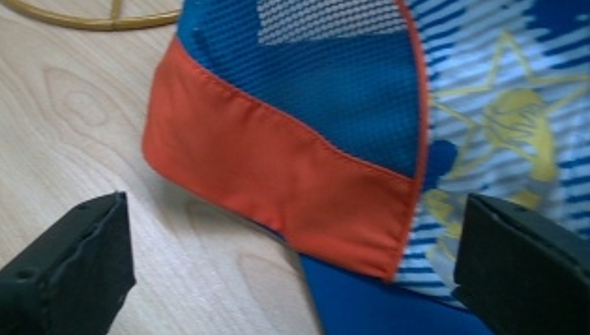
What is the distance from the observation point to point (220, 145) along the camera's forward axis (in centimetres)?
13.1

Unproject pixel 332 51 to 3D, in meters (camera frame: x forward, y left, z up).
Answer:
(0.124, -0.011, 0.034)

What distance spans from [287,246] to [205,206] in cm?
3.4

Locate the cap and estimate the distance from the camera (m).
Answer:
(349,83), 0.123 m

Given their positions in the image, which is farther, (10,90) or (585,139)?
(10,90)

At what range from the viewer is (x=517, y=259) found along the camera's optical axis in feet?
0.25

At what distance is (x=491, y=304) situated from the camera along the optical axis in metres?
0.08

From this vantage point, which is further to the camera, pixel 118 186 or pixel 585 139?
pixel 118 186

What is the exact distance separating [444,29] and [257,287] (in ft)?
0.31

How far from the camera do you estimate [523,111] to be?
0.346 ft

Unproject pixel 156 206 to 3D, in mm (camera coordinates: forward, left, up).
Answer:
(147, 52, -15)

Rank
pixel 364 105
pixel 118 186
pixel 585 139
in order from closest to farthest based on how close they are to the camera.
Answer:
pixel 585 139 < pixel 364 105 < pixel 118 186

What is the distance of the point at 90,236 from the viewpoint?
0.238ft

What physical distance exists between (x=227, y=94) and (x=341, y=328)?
8.0cm

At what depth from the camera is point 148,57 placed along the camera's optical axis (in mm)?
195

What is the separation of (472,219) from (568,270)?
0.02 metres

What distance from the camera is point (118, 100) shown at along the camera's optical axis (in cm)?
17.5

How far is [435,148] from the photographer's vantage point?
0.366 ft
